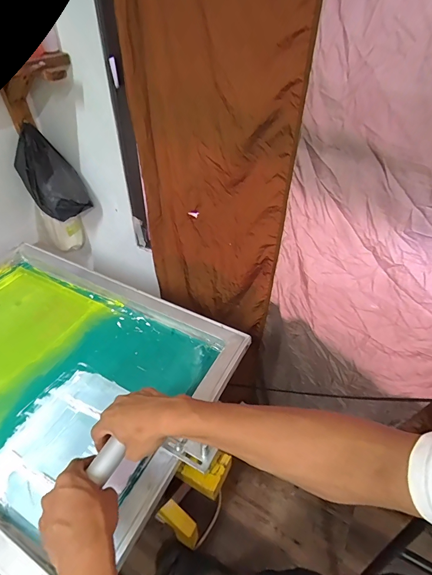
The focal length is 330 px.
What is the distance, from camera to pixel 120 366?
61.7 cm

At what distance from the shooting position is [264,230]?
73.2cm

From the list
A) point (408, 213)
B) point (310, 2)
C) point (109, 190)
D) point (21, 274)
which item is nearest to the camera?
point (310, 2)

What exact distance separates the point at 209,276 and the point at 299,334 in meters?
0.296

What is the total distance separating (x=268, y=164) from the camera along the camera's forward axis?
2.107 feet

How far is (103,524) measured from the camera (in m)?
0.310

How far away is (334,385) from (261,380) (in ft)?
0.742

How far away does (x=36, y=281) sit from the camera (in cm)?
79.3

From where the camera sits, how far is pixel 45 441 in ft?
1.706

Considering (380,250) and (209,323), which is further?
(209,323)

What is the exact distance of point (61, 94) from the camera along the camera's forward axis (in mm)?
806

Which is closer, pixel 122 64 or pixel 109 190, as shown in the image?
pixel 122 64

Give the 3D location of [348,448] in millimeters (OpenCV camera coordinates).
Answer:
(124, 150, 306)

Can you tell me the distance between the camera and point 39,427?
53.6 cm

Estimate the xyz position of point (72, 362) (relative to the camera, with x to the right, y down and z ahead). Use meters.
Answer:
(-0.275, 0.144, 0.628)

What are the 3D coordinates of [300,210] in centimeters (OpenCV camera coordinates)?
(16.3, -14.9, 63.2)

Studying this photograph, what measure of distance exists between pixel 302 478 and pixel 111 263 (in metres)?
0.973

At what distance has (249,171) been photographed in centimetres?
68.4

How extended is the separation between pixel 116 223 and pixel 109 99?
35.3cm

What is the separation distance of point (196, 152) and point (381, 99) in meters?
0.380

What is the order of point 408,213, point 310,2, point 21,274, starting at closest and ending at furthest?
1. point 310,2
2. point 408,213
3. point 21,274

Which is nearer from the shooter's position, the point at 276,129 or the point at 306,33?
the point at 306,33

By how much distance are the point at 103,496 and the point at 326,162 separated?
57.0 centimetres
